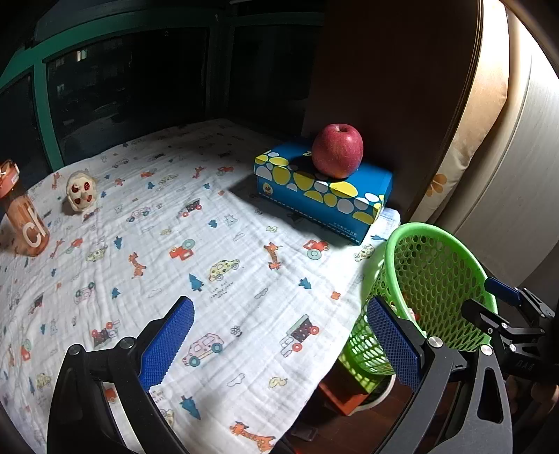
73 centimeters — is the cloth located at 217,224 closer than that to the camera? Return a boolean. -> True
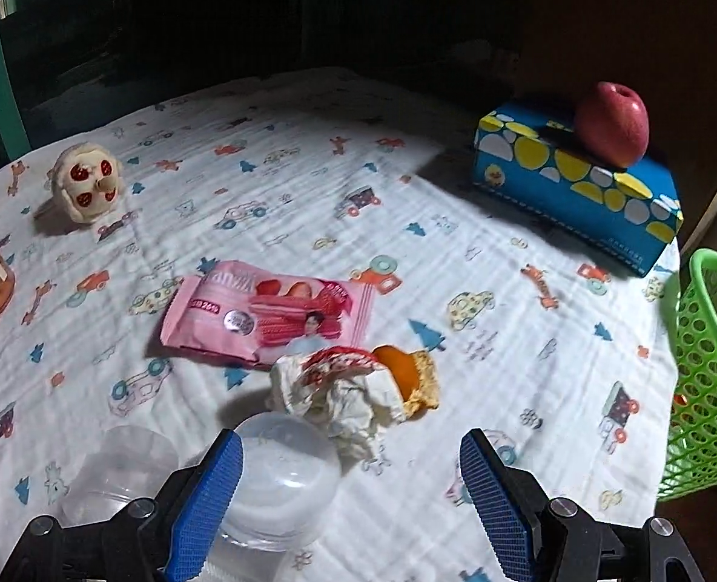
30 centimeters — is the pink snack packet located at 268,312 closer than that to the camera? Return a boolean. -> True
